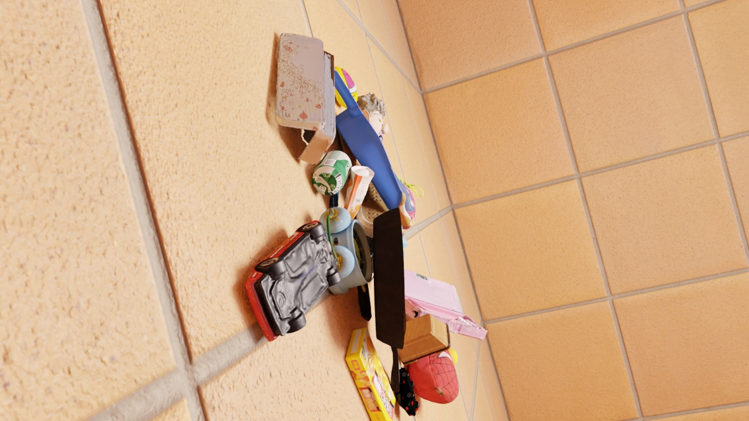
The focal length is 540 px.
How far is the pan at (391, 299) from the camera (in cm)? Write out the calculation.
Edge pixels: (389, 210), (393, 392)
True size ≈ 30.6 cm
Size in the image = √((393 - 389)² + (392 - 210)²) = 182 px
Distance = focal length · true size / size in the image = 540 · 30.6 / 182 = 90.8 cm
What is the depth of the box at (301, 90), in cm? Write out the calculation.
Edge pixels: (306, 36), (306, 162)
True size ≈ 20.1 cm
Size in the image = 162 - 36 = 126 px
Distance = focal length · true size / size in the image = 540 · 20.1 / 126 = 86.1 cm
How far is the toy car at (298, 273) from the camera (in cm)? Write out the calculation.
Edge pixels: (254, 315), (332, 247)
True size ≈ 12.2 cm
Size in the image = √((332 - 254)² + (315 - 247)²) = 103 px
Distance = focal length · true size / size in the image = 540 · 12.2 / 103 = 64.0 cm
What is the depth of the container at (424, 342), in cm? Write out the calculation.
Edge pixels: (398, 351), (449, 331)
True size ≈ 11.0 cm
Size in the image = √((449 - 398)² + (351 - 331)²) = 55 px
Distance = focal length · true size / size in the image = 540 · 11.0 / 55 = 108.0 cm
